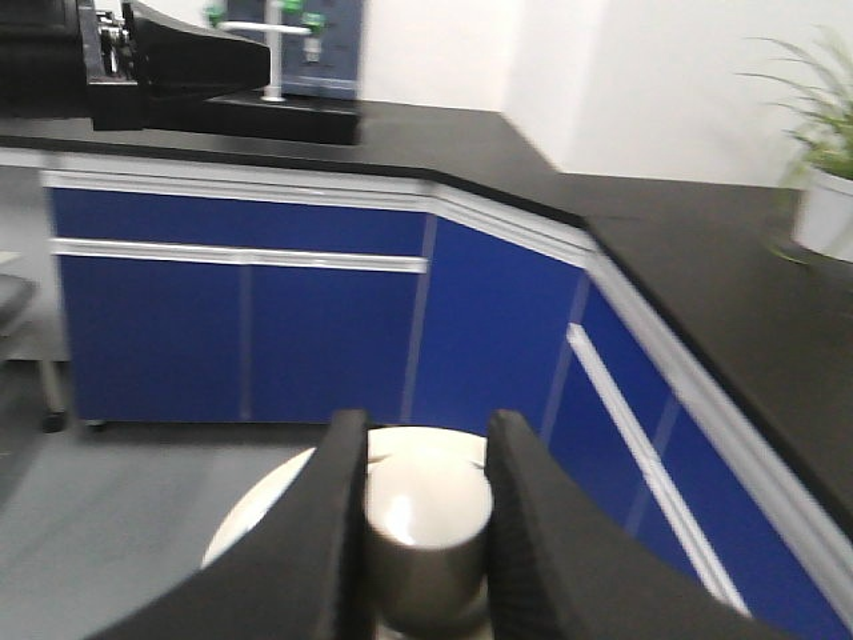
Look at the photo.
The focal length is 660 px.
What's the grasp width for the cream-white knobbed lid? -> 0.7 in
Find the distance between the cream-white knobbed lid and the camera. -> 3.8 in
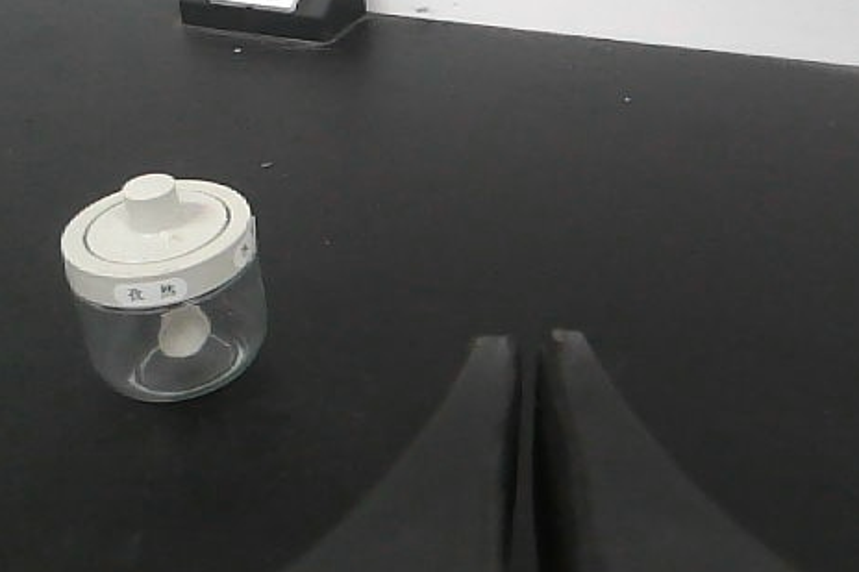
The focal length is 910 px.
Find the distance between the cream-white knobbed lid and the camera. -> 15.8 in
